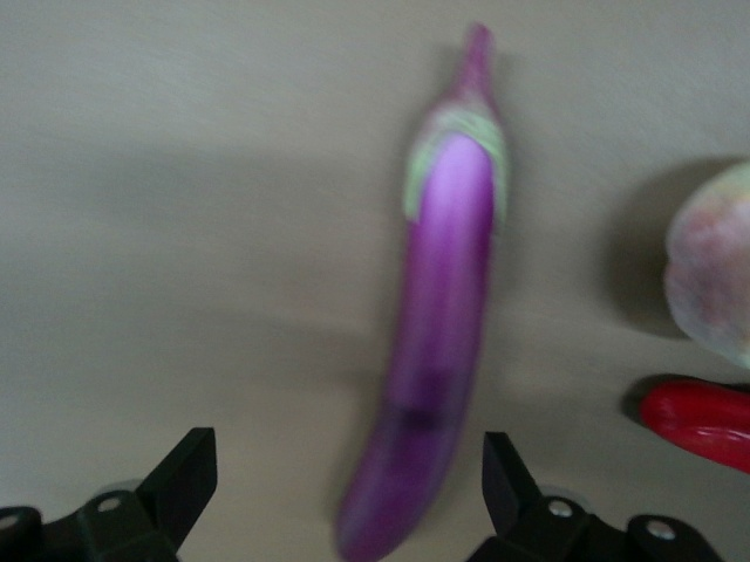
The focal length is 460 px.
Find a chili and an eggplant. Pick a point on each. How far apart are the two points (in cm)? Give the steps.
Chili: at (701, 422), depth ≈ 19.3 cm
Eggplant: at (447, 305), depth ≈ 17.8 cm
Offset in the image plane ≈ 12.2 cm
Depth offset = 19.3 - 17.8 = 1.5 cm
Total distance = sqrt(offset in the image plane^2 + depth offset^2) = sqrt(12.2^2 + 1.5^2) = 12.3 cm
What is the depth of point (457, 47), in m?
0.185
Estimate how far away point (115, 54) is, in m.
0.206
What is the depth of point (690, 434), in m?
0.194
